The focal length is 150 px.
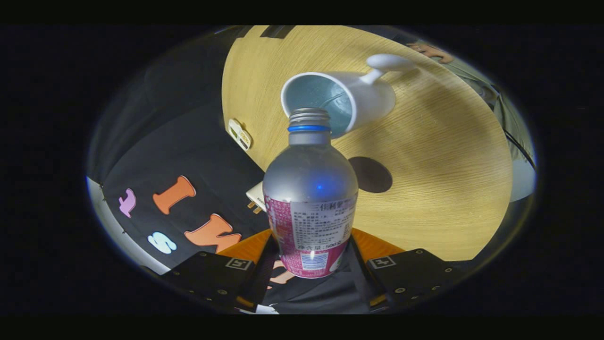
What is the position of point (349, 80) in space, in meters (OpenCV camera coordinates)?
(0.030, -0.076, 0.083)

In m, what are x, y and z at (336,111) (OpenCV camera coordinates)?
(0.034, -0.084, 0.158)

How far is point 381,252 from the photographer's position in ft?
0.281

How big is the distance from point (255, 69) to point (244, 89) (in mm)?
86

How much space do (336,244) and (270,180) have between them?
0.068 metres

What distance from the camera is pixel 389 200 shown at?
246 mm

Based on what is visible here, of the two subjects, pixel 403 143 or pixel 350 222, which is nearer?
pixel 350 222

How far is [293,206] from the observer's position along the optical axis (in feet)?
0.275

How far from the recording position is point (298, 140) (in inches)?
3.61

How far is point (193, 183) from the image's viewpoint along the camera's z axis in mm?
568

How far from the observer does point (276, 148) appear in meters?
0.407

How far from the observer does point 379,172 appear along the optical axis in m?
0.223

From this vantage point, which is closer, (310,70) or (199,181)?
(310,70)

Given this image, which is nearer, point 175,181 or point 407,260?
point 407,260

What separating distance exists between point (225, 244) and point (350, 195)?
74.7 cm

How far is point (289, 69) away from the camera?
0.182m

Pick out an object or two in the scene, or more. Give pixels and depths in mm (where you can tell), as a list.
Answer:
- round wooden table (448, 189)
- silver bottle (309, 189): 81 mm
- dark round coaster (373, 174): 236 mm
- white power adapter (256, 195): 458 mm
- white cup (358, 98)
- small white tag (239, 133): 464 mm

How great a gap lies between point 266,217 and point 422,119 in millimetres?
735
